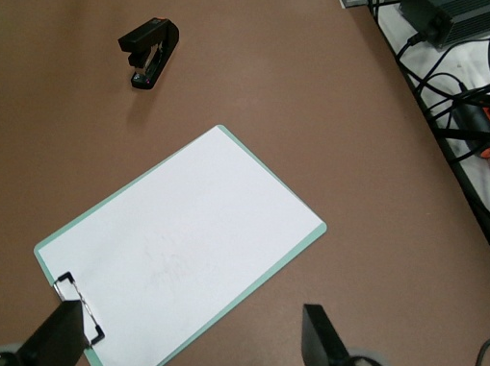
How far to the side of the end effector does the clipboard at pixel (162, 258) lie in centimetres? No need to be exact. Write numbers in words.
six centimetres left

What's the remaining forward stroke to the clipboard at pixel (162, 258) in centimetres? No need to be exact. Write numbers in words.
twenty-eight centimetres

